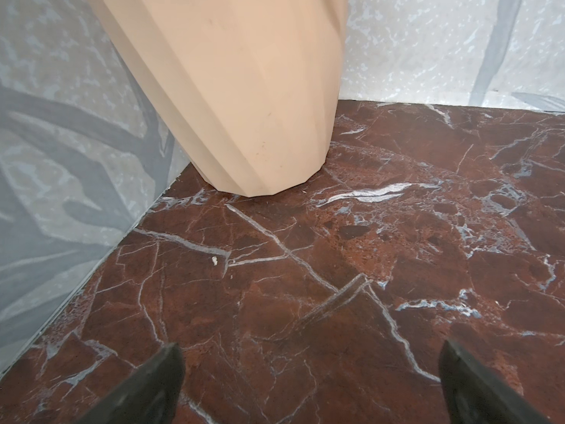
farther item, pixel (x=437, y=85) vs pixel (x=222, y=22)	Pixel (x=437, y=85).
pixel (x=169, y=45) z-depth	0.157 metres.
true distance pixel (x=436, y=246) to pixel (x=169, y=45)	0.229 metres.
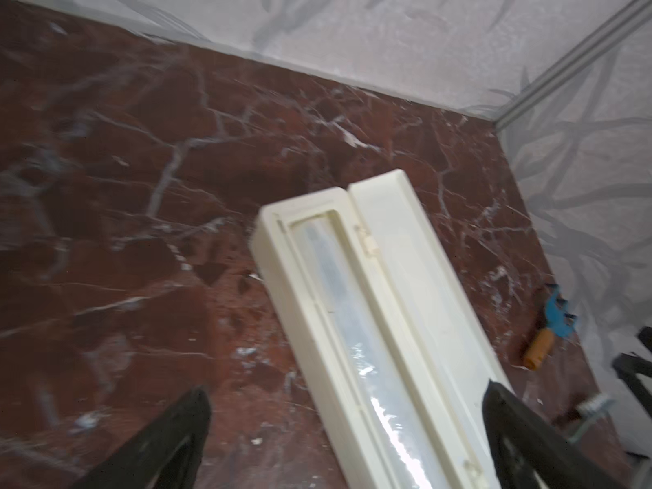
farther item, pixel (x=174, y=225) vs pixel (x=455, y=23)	Pixel (x=455, y=23).
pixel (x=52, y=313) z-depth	0.220 metres.
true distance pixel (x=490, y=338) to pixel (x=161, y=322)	0.431 metres.
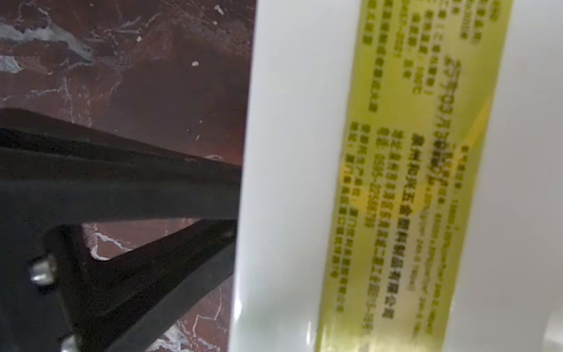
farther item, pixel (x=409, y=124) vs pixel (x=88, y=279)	Pixel (x=88, y=279).
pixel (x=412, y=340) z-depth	0.095 metres.
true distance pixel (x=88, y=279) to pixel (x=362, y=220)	0.091 metres.
